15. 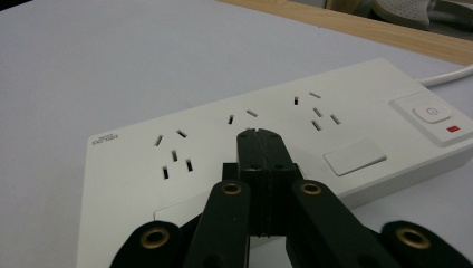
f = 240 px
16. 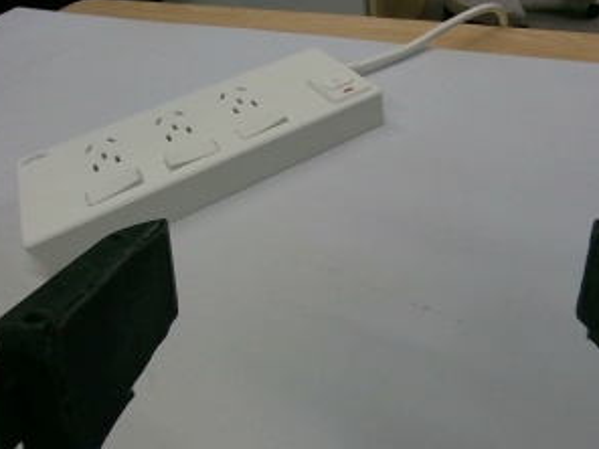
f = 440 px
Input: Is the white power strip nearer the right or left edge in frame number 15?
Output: right
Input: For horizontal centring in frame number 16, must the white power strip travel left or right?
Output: right
